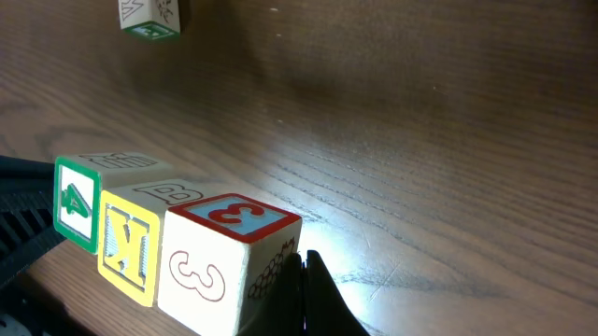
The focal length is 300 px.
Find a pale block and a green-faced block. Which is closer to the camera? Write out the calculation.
Pale block: at (134, 204), depth ≈ 9.7 cm
Green-faced block: at (150, 21), depth ≈ 21.4 cm
Depths: 9.7 < 21.4
Answer: pale block
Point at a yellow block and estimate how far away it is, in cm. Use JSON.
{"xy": [135, 225], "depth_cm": 9.6}
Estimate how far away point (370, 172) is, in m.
0.195
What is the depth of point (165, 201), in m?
0.104
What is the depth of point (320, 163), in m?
0.206
